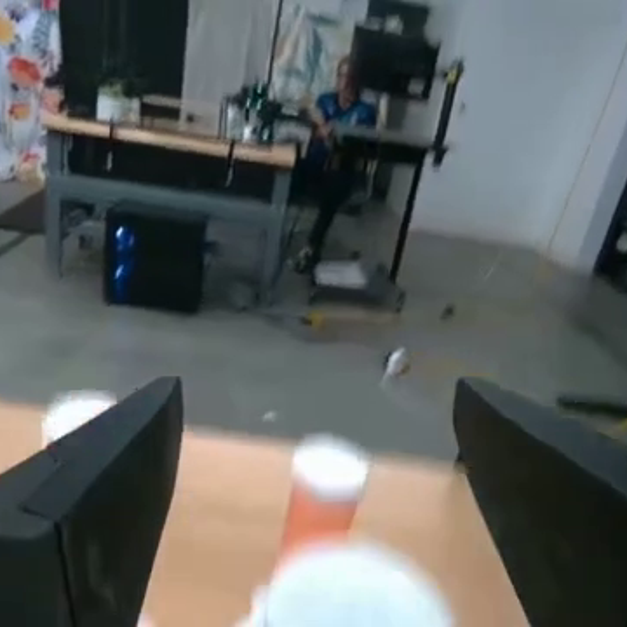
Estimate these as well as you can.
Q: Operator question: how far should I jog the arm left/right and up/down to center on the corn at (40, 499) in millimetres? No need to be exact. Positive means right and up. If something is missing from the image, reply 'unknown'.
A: unknown
